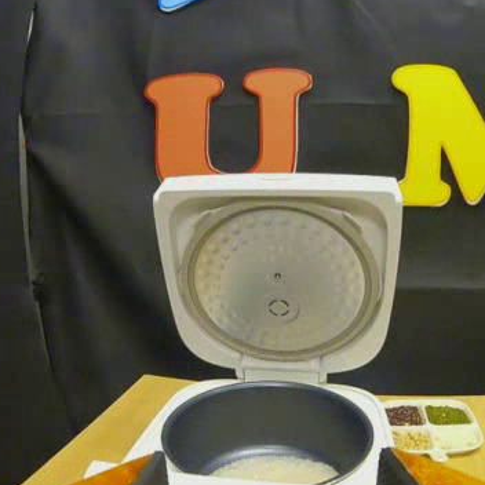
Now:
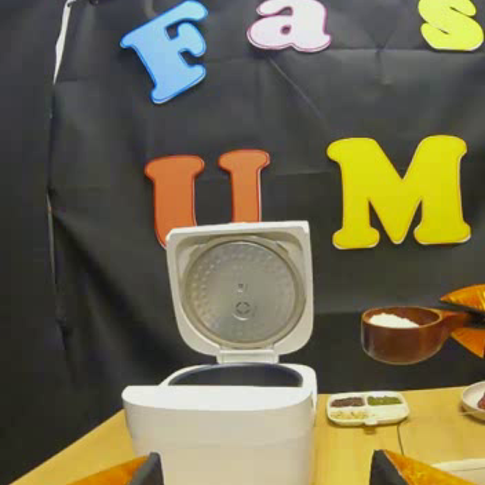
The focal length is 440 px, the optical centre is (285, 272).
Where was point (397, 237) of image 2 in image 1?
[473, 197]
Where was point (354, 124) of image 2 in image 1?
[428, 48]
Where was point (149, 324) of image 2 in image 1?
[144, 291]
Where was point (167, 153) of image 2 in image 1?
[176, 70]
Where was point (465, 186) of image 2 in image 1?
out of view
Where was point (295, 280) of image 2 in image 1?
[367, 271]
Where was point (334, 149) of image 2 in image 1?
[400, 76]
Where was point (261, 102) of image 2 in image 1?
[303, 12]
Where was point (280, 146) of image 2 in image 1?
[327, 67]
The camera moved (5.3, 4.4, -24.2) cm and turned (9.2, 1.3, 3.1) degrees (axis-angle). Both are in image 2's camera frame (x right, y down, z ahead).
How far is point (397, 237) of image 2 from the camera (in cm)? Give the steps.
Match in image 1: (473, 197)
Lens distortion: too large to triangulate
Estimated depth ≈ 98.6 cm
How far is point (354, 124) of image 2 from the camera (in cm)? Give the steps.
Match in image 1: (428, 48)
Lens distortion: too large to triangulate
Estimated depth ≈ 98.0 cm
